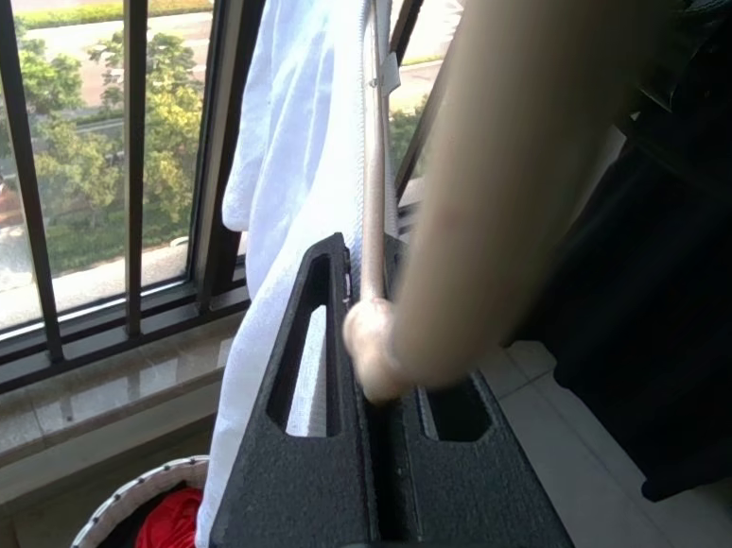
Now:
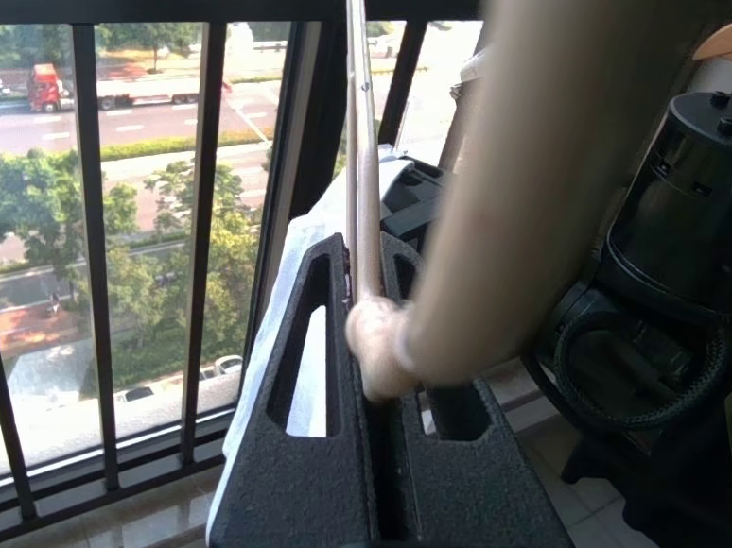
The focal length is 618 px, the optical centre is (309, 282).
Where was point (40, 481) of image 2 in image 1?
out of view
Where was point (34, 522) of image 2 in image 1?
out of view
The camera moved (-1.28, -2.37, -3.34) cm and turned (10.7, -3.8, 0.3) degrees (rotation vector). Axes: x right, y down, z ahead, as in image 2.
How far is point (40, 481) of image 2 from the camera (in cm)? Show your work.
Same point in image 1: out of view, so can't triangulate
Depth by eye ~ 81.3 cm
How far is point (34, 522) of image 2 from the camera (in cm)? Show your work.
Same point in image 1: out of view, so can't triangulate
Depth by eye ~ 79.8 cm
